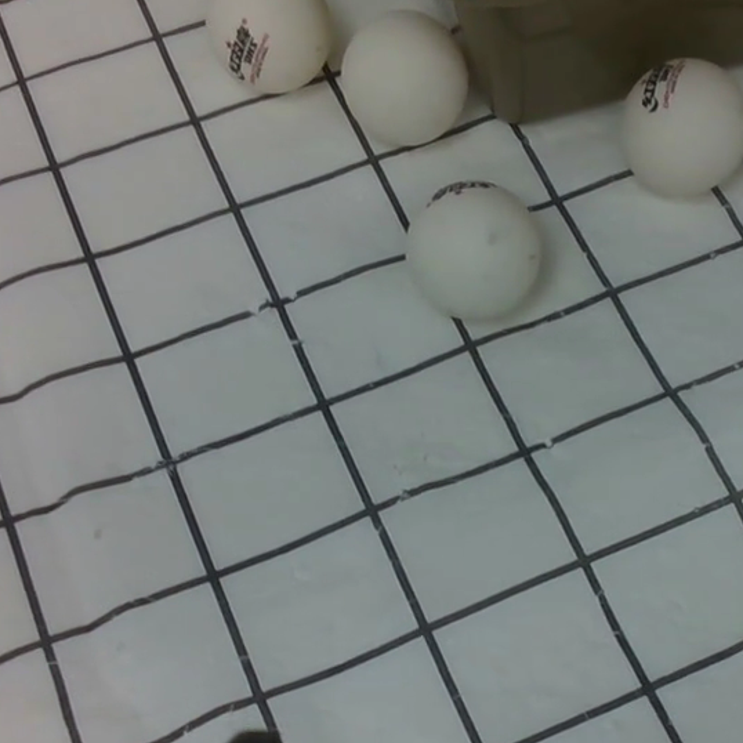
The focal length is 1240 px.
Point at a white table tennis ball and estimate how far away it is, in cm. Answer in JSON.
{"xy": [687, 116], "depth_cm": 37.2}
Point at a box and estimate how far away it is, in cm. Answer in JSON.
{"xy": [564, 47], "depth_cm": 37.2}
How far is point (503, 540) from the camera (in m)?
0.351
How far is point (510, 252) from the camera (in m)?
0.355
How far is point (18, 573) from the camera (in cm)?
34.9
